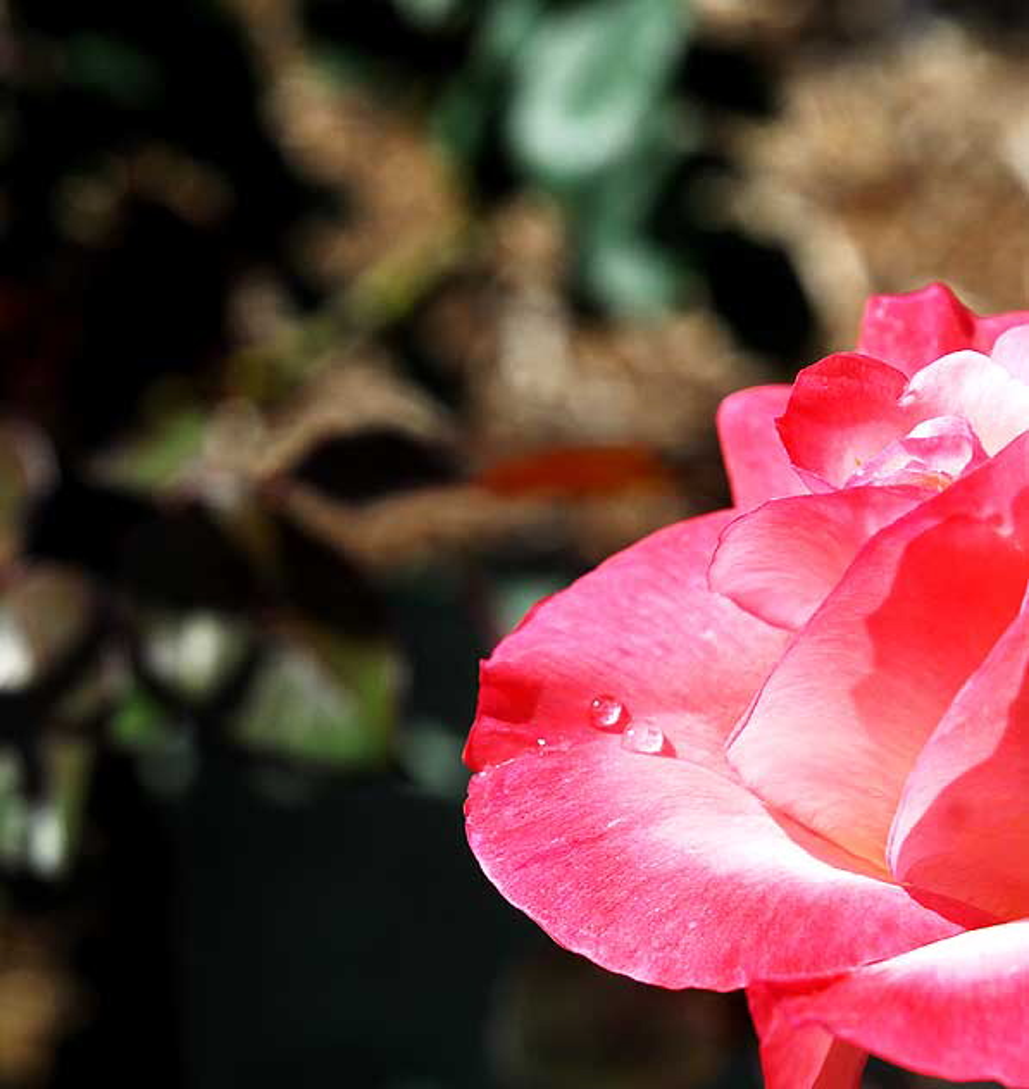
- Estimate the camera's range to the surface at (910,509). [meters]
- 0.212 meters
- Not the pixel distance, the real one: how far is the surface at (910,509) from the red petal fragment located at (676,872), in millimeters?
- 38 millimeters
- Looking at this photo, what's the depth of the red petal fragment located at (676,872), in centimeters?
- 21.4 centimeters
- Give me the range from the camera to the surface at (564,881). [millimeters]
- 213 millimeters
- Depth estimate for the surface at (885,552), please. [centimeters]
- 21.0 centimeters
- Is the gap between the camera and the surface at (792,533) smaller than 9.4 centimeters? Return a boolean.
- false
